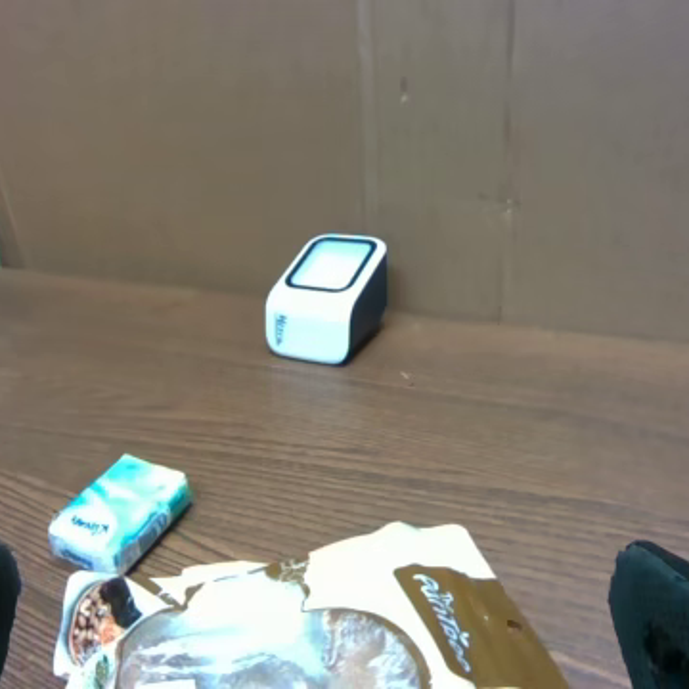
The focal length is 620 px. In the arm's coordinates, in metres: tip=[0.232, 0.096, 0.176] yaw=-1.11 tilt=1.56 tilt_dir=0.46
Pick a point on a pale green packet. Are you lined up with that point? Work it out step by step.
Pale green packet: pixel (117, 517)
Going straight down, the gripper lands: below the image
Offset right in the image ~ -0.130 m
Offset up in the image ~ 0.210 m
Image right, in the arm's axes = (cos(yaw), sin(yaw)) = (cos(-1.11), sin(-1.11)) = (0.445, -0.896)
Image up, in the arm's axes = (-sin(yaw), cos(yaw)) = (0.896, 0.445)
Move = offset right * image right + offset up * image up = -0.130 * (0.445, -0.896) + 0.210 * (0.896, 0.445) = (0.130, 0.210) m
Target = tip + move = (0.232, 0.096) + (0.130, 0.210) = (0.362, 0.306) m
Length of the move = sqrt(0.130**2 + 0.210**2) = 0.247 m
Lined up (within 0.02 m)? 0.247 >= 0.02, so no
